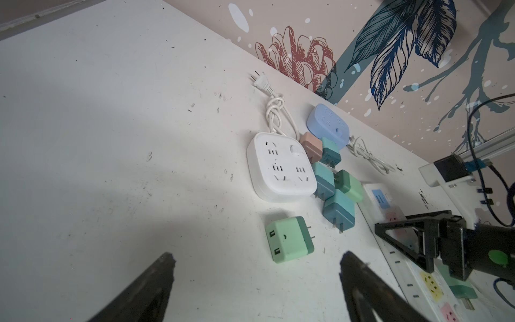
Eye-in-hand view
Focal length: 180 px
Estimate depth: the mint plug. (Unit: centimetres)

20.2 centimetres

What is the lateral distance, with direction, from the gripper tips to the mint plug? (Unit: centimetres)

3.7 centimetres right

